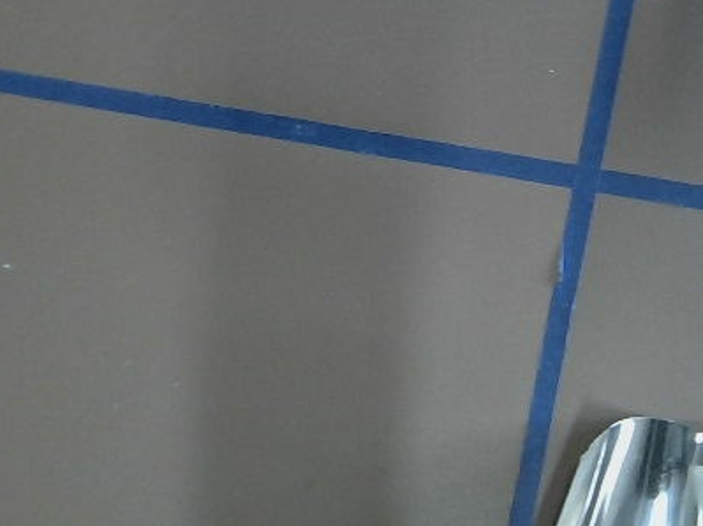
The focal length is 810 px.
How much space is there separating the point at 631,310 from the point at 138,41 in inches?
9.31

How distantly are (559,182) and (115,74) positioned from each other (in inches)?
7.62

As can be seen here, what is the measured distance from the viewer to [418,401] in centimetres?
34.8

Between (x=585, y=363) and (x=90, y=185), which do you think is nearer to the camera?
(x=585, y=363)

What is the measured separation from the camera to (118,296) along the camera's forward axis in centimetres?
36.7

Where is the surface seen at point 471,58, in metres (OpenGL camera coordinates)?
(0.049, 0.084, -0.329)

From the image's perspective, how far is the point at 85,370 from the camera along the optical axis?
0.37 meters

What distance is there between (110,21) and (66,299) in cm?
12.2

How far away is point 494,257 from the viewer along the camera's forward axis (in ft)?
1.10

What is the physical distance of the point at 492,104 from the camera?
1.082 feet

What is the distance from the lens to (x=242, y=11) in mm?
344

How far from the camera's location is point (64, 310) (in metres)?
0.37

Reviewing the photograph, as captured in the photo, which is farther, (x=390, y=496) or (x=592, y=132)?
(x=390, y=496)

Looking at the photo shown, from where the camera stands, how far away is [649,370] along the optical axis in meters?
0.33

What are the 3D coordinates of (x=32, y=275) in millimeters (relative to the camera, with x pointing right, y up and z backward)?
(-138, -5, -373)

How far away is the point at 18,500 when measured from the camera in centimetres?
38.5

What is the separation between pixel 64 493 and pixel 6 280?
0.321 ft

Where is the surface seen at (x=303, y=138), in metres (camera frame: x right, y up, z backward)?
(-0.020, 0.053, -0.345)

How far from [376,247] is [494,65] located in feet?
0.29

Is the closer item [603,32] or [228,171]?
[603,32]

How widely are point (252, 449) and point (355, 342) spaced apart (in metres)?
0.07
